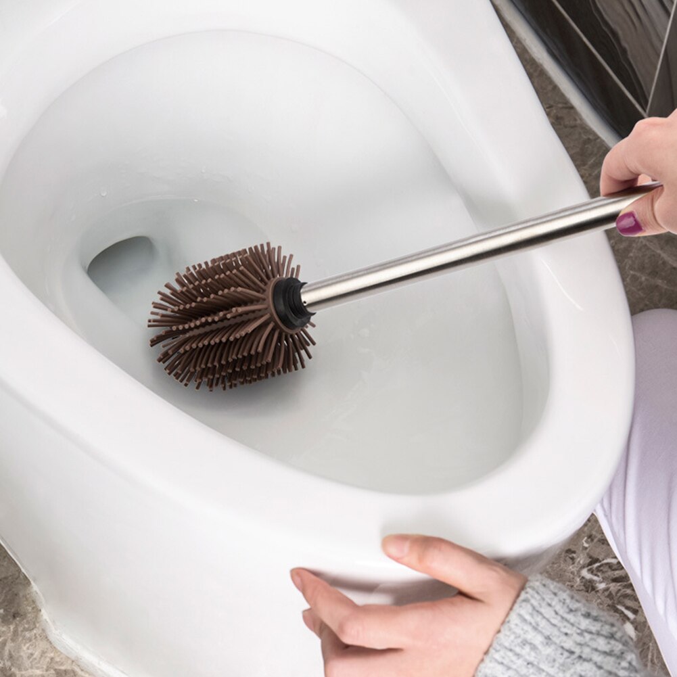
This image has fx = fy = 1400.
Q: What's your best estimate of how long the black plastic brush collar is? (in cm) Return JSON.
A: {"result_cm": 2.9}
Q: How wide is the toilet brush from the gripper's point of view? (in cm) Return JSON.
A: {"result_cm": 6.9}
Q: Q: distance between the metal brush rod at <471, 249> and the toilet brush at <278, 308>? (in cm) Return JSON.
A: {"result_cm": 12.5}
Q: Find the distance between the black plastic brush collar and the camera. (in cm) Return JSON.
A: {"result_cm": 78.0}
